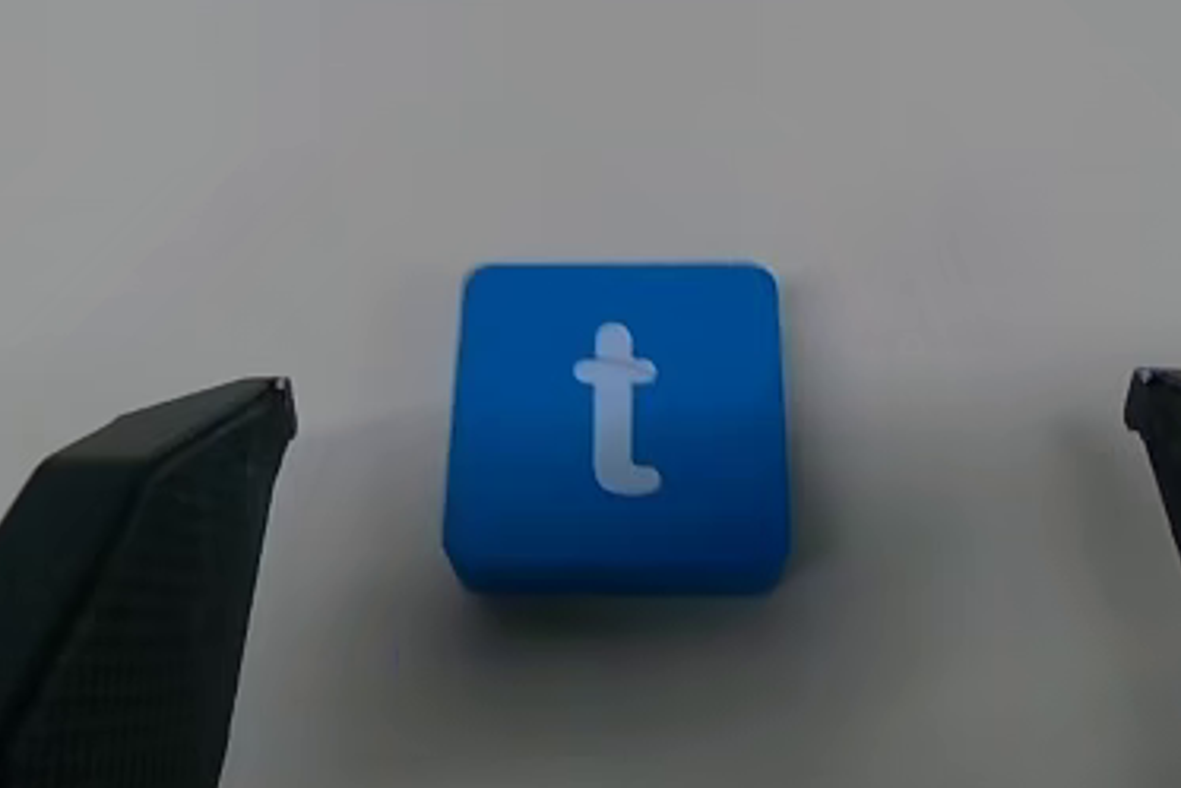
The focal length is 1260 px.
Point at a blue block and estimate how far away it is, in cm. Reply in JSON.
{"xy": [618, 466], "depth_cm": 12.0}
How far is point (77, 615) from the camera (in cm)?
6.4
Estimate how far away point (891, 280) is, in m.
0.141
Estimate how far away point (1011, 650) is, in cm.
11.7
